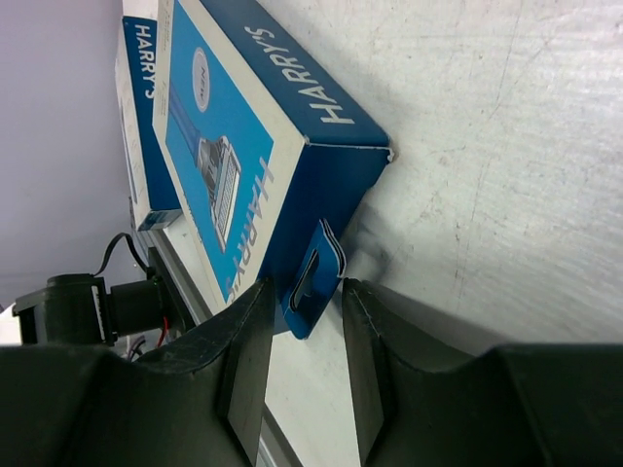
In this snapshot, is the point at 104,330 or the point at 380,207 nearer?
the point at 380,207

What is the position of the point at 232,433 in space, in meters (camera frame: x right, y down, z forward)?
(-0.016, 0.041, 0.078)

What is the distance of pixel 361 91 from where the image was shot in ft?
0.442

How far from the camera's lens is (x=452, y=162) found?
0.106m

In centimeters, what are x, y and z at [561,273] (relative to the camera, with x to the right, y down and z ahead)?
(5.6, 0.9, 8.5)

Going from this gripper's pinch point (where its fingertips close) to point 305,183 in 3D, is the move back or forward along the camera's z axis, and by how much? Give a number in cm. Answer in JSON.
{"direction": "back", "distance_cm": 3.0}

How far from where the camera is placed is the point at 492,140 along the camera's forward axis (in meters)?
0.095

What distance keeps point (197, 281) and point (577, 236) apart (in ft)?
1.092

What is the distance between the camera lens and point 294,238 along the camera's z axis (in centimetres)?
13.7

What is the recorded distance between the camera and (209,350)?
0.077 meters

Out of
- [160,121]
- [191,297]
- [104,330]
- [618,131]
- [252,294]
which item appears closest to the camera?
[618,131]

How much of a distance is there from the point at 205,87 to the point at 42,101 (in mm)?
544

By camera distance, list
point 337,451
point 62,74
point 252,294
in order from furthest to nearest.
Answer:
point 62,74
point 337,451
point 252,294

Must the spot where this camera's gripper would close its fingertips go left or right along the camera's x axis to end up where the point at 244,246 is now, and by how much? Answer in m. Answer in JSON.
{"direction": "left", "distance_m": 0.023}

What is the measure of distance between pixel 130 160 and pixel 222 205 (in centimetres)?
27.9

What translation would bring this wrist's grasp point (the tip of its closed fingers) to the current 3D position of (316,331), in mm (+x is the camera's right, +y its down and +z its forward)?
(6, 28, 32)

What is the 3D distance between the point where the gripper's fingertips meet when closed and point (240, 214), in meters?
0.036

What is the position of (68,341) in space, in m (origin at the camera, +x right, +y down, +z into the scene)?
(-0.248, 0.112, 0.390)

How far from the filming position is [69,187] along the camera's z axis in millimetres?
627

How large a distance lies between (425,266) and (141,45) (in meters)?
0.362

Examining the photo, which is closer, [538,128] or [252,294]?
[538,128]

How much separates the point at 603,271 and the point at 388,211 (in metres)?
0.064

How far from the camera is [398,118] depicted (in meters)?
0.121

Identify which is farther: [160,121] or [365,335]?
[160,121]

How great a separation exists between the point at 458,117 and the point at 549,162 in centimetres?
2.7

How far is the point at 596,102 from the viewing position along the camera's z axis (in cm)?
7.5

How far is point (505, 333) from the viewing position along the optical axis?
0.098 m
